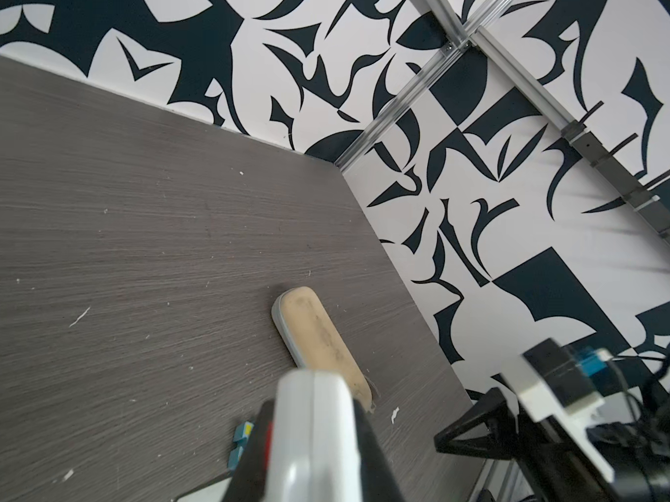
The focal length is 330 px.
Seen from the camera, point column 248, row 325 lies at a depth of 42 centimetres.
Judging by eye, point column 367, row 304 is 65 centimetres from the camera.
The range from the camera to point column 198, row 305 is 38 centimetres.
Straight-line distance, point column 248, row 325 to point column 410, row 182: 61 centimetres.
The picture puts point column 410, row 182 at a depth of 88 centimetres.
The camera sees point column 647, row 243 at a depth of 63 centimetres.
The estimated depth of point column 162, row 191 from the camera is 43 centimetres.
